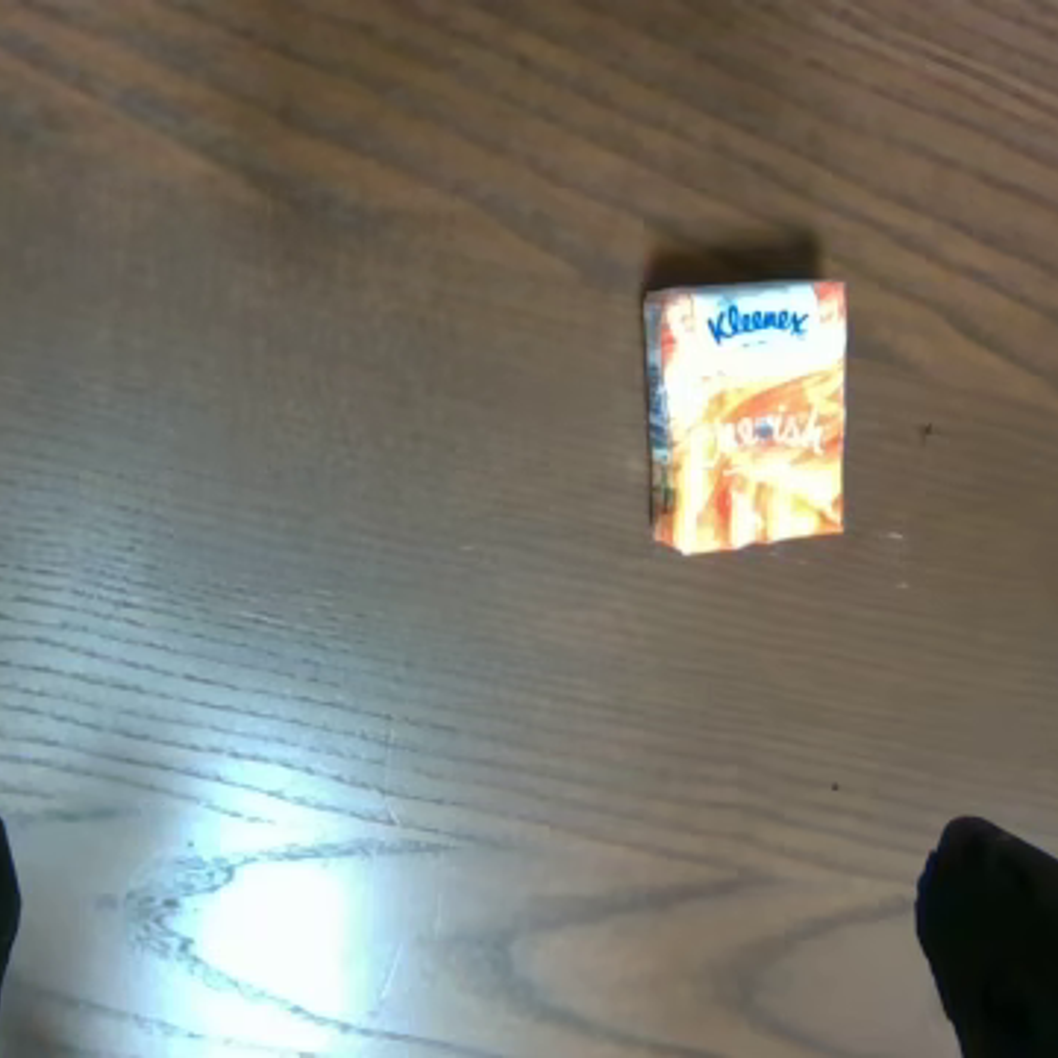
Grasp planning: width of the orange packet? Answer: 5.6 cm
